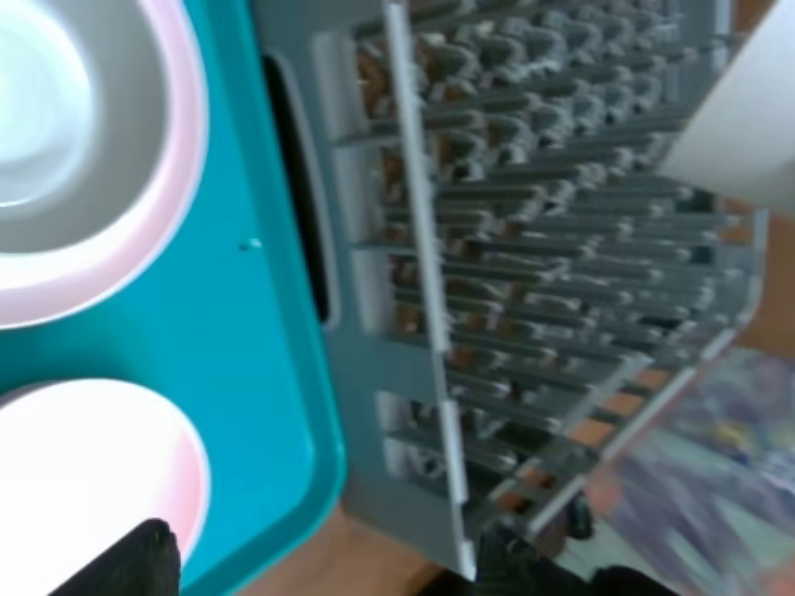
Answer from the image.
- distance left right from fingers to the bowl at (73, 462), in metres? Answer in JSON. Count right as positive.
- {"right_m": -0.124}
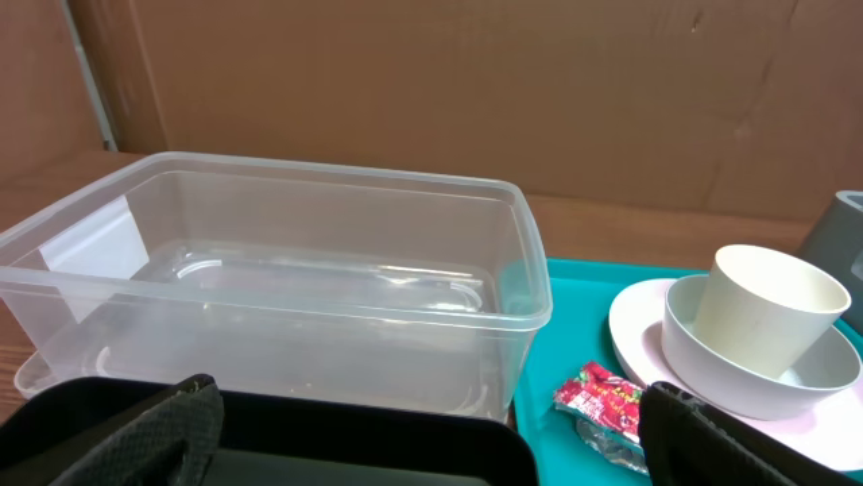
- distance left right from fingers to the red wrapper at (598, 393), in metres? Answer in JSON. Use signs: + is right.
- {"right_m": 0.111}
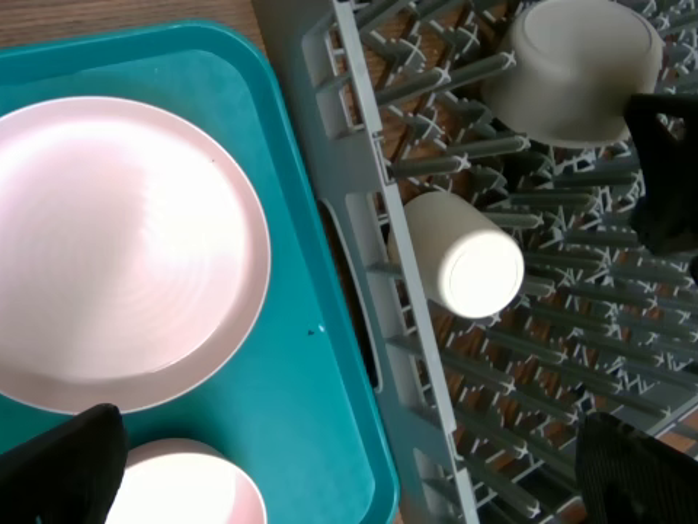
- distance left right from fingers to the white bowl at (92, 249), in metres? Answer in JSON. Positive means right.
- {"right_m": -0.158}
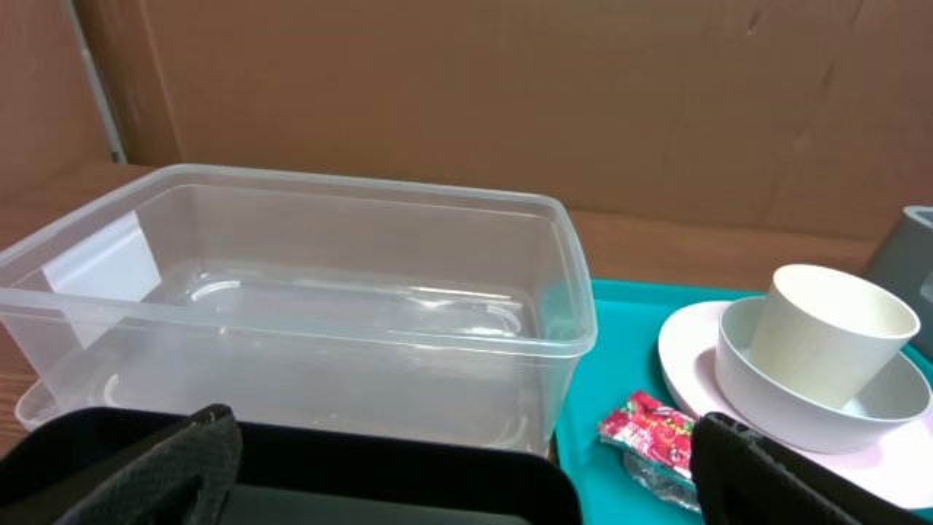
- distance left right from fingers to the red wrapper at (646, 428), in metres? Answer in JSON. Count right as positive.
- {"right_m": 0.110}
